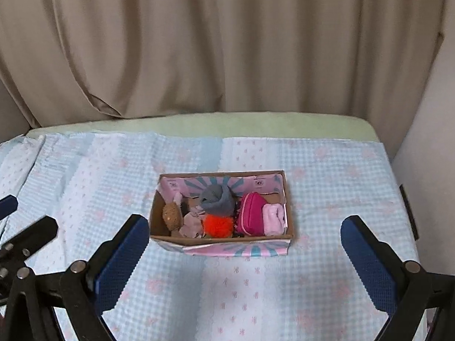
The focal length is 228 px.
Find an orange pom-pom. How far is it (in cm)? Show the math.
Pixel: (218, 225)
Edge pixels: (201, 226), (233, 226)
Span in pixels = 233 − 201 = 32 px
True span ≈ 7.2 cm
Depth = focal length × true span ÷ span in pixels = 228 × 7.2 ÷ 32 = 51.3 cm
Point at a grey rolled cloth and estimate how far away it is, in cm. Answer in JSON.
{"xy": [218, 197], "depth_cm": 53.3}
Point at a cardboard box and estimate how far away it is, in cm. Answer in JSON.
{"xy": [228, 248], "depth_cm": 45.9}
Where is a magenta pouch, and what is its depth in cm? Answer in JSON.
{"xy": [250, 218], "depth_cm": 49.9}
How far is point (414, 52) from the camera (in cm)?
57.6
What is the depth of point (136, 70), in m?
0.738
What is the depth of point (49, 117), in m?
0.894
